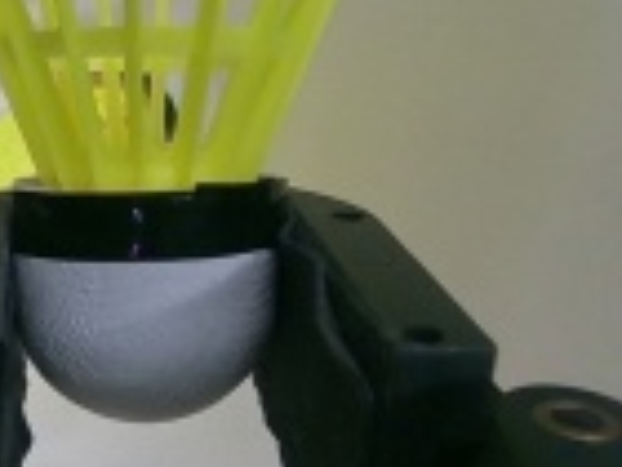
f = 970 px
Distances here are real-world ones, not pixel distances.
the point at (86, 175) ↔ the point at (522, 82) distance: 0.22 m
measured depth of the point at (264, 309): 0.11 m
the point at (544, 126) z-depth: 0.30 m
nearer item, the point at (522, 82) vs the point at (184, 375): the point at (184, 375)
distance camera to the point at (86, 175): 0.10 m
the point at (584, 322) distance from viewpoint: 0.29 m
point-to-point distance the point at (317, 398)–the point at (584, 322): 0.21 m
